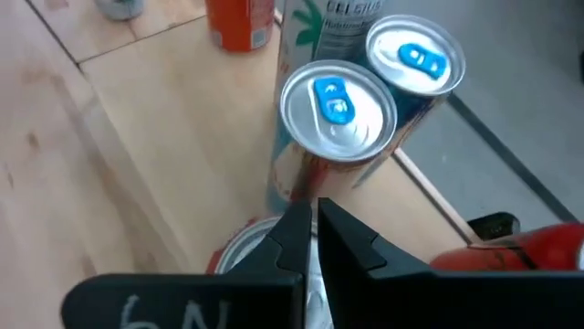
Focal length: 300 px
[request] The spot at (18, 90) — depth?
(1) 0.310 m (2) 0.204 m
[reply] 1
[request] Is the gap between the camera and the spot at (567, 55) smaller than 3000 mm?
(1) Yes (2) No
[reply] 1
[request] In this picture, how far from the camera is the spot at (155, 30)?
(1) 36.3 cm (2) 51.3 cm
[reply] 1
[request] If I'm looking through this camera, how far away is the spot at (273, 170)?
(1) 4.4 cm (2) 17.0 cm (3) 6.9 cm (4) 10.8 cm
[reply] 2
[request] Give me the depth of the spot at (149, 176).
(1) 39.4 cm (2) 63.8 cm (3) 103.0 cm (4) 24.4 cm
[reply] 4
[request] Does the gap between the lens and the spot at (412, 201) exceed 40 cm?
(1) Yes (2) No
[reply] 2
